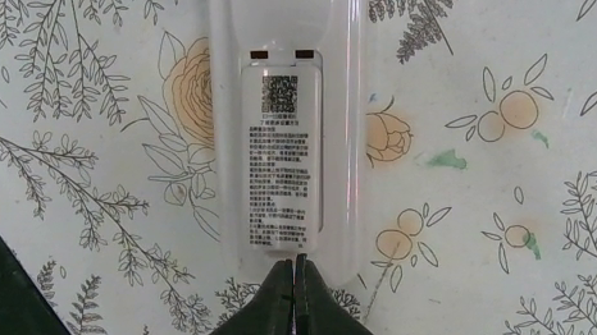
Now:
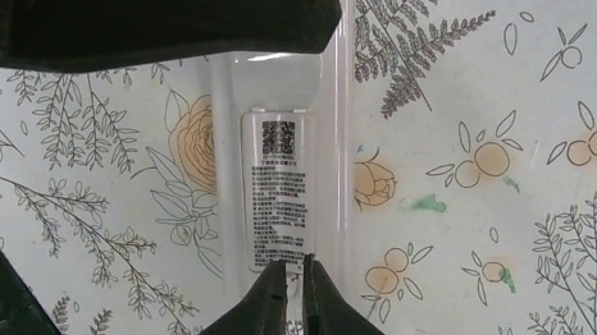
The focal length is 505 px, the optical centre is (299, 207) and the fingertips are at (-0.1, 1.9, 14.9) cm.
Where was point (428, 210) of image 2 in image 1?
[447, 167]
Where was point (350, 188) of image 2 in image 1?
[361, 147]
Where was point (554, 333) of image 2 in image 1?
[581, 304]
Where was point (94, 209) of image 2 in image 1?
[81, 164]
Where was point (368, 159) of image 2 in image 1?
[381, 109]
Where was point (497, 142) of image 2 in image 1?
[525, 90]
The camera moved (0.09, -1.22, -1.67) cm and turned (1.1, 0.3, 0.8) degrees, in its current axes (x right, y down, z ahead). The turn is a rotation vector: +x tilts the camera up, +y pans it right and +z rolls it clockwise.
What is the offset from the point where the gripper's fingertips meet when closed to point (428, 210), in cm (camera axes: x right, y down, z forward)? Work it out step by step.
Match in image 1: (447, 167)
Lens distortion: small
With the camera's turn undone = (447, 167) rotated by (-1.1, -0.3, -0.8) degrees = (443, 175)
Shift in y = 175 − 210 = -35 px
Pixels from centre = 175 − 207 = -32 px
Depth = (focal length × move down − pixels from centre × move ahead) / shift = (505 × (-1.22) − (-32) × (-1.67)) / (-35) = (-616.1 − 53.44) / (-35) = -669.54 / (-35) = 19.1 cm
Right of the camera = (x − centre x) × depth / focal length = (428 − 299) × 19.1 / 505 = 4.9 cm
Down from the camera = (y − centre y) × depth / focal length = (210 − 207) × 19.1 / 505 = 0.1 cm
Offset = (right, down, depth) − fingertips = (4.9, 0.1, 19.1) − (-0.1, 1.9, 14.9) = (5.0, -1.8, 4.2) cm
Between the fingers? no
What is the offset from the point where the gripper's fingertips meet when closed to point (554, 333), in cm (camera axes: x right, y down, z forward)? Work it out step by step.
Match in image 1: (581, 304)
Lens distortion: small
With the camera's turn undone = (581, 304) rotated by (-1.1, -0.3, -0.8) degrees = (580, 310)
Shift in x = 580 − 554 = 26 px
Pixels from centre = 580 − 299 = 281 px
Depth = (focal length × move right − pixels from centre × move ahead) / shift = (505 × 0.09 − 281 × (-1.67)) / 26 = (45.45 − (-469.27)) / 26 = 514.72 / 26 = 19.8 cm
Right of the camera = (x − centre x) × depth / focal length = (554 − 299) × 19.8 / 505 = 10.0 cm
Down from the camera = (y − centre y) × depth / focal length = (333 − 207) × 19.8 / 505 = 4.9 cm
Offset = (right, down, depth) − fingertips = (10.0, 4.9, 19.8) − (-0.1, 1.9, 14.9) = (10.1, 3.0, 4.9) cm
Between the fingers? no
